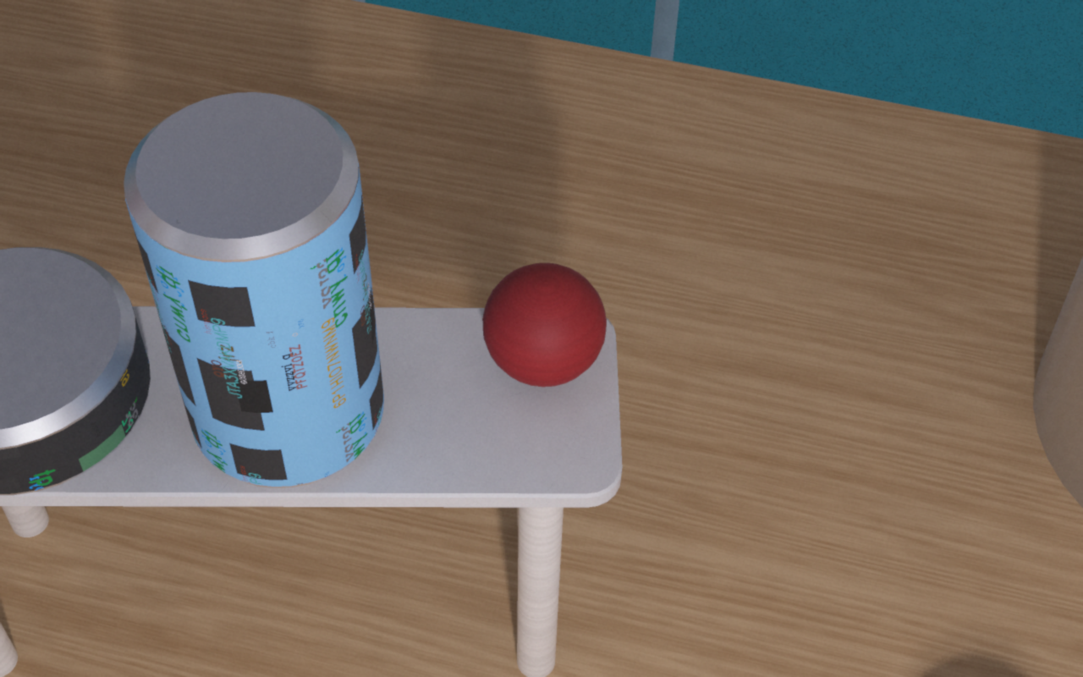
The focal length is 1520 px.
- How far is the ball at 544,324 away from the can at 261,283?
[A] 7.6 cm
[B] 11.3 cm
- B
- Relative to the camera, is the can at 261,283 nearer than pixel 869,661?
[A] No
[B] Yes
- B
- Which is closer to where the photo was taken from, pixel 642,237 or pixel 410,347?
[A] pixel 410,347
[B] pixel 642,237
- A
